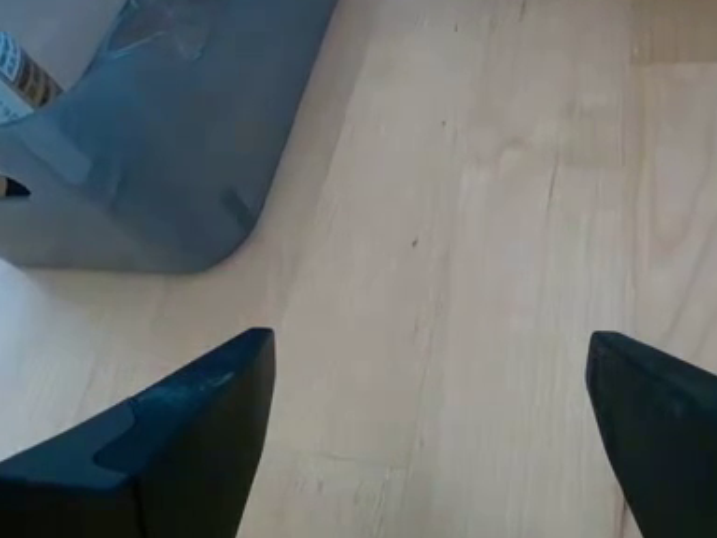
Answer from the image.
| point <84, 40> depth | 0.286 meters |
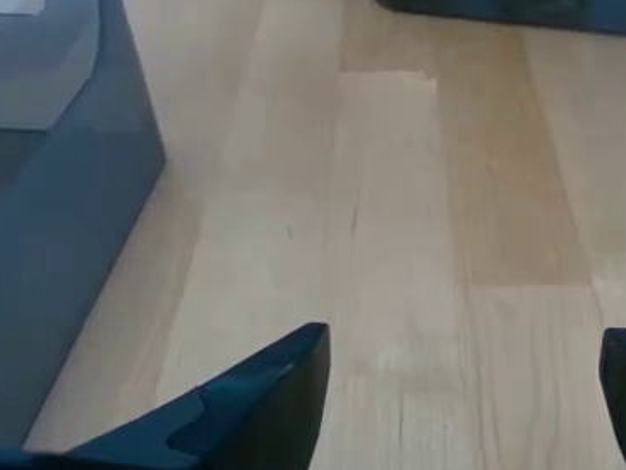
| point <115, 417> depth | 0.170 meters |
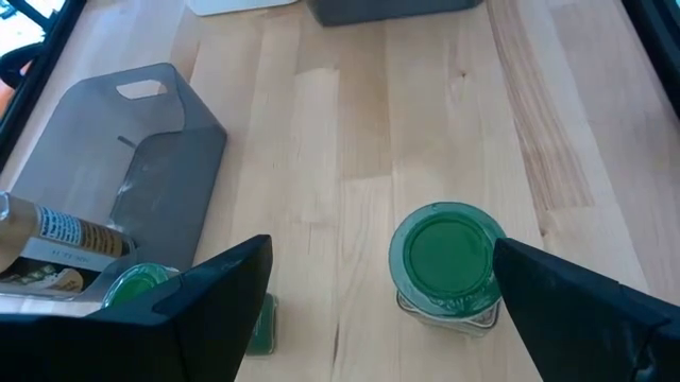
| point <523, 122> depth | 0.255 meters |
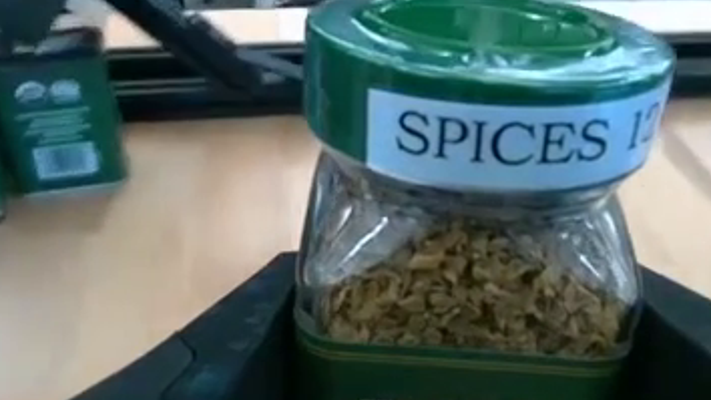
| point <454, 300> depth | 0.076 meters |
